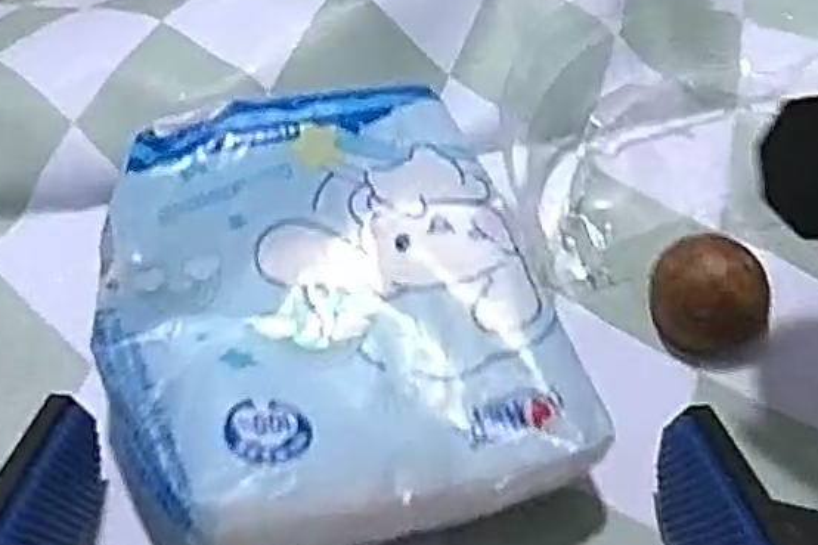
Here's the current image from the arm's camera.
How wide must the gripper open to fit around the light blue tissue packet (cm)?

Probably around 6.3 cm.

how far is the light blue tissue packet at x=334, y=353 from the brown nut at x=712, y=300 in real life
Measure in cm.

The distance is about 6.0 cm.

